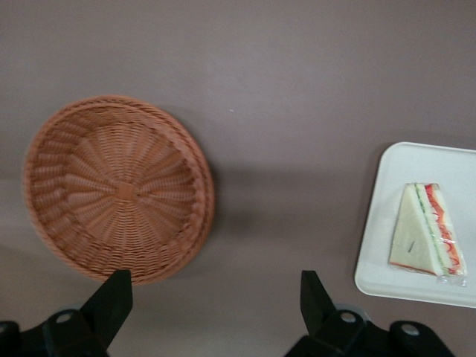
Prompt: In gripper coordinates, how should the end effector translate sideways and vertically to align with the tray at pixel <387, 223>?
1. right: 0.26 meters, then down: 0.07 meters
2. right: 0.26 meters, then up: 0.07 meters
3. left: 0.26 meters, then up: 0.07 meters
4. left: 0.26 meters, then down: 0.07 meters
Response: 1

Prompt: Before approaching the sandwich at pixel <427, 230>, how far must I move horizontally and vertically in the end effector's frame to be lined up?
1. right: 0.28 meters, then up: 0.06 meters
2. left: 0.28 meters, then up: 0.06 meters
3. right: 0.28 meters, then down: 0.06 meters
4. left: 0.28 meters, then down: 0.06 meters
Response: 3

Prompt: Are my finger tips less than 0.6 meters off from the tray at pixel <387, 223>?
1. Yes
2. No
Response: 1

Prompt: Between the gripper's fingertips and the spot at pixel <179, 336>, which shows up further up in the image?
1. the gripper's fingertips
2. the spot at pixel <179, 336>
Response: 1

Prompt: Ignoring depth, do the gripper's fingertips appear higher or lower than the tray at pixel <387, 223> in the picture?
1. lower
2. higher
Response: 1

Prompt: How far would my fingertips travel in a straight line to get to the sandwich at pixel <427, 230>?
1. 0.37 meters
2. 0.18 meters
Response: 1

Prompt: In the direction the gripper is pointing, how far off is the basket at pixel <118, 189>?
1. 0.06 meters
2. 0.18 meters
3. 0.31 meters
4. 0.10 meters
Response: 3

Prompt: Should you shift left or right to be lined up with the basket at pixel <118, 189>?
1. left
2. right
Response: 1

